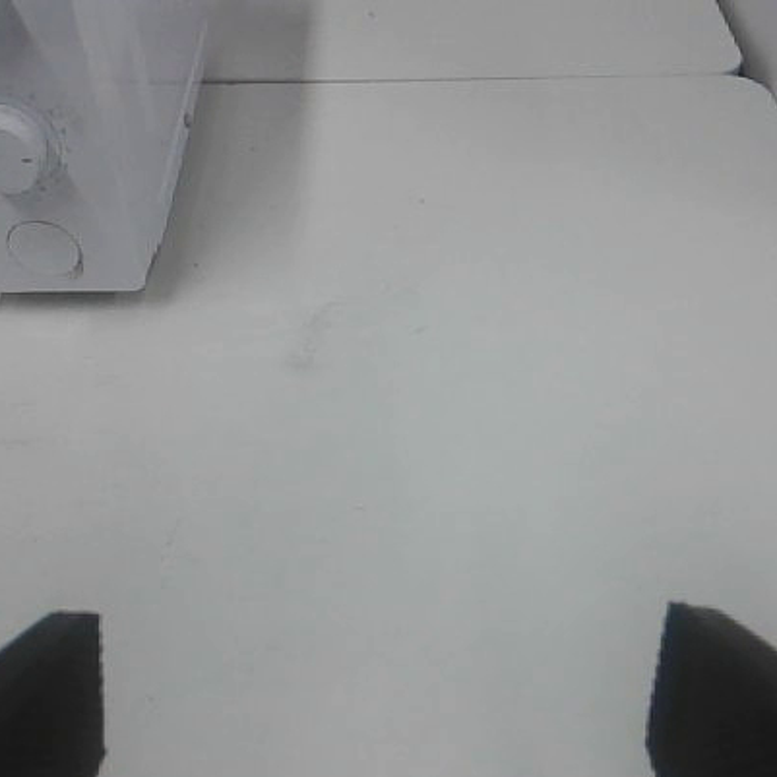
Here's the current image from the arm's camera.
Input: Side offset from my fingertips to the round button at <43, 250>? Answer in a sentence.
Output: It comes to 163 millimeters left.
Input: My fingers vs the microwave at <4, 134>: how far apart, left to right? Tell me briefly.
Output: Something like 158 millimeters left.
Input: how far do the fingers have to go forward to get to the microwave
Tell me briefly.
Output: Around 352 millimeters forward.
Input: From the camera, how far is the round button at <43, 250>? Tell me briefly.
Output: 501 millimeters.
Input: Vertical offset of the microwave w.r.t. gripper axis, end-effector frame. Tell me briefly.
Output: Just 40 millimeters up.
